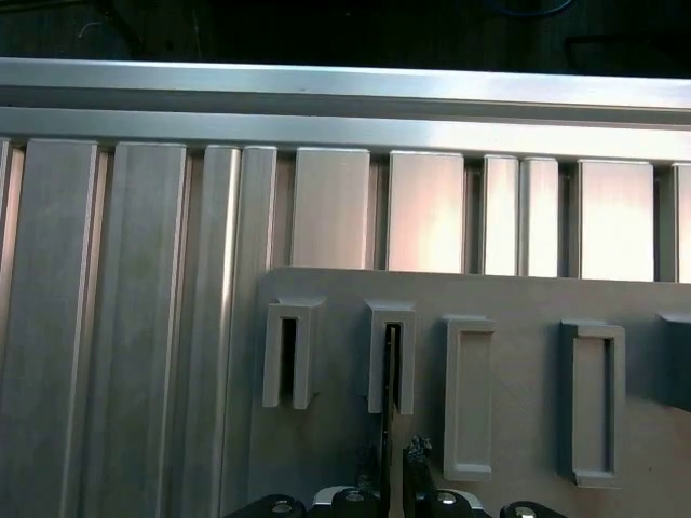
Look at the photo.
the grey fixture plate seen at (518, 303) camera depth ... 6.7 inches.
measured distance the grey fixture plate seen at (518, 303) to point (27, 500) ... 8.5 inches.
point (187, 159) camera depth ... 7.2 inches.
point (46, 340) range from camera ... 6.9 inches.
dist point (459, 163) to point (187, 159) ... 4.5 inches.
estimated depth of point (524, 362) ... 6.7 inches.
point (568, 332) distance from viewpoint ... 6.5 inches.
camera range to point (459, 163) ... 7.1 inches.
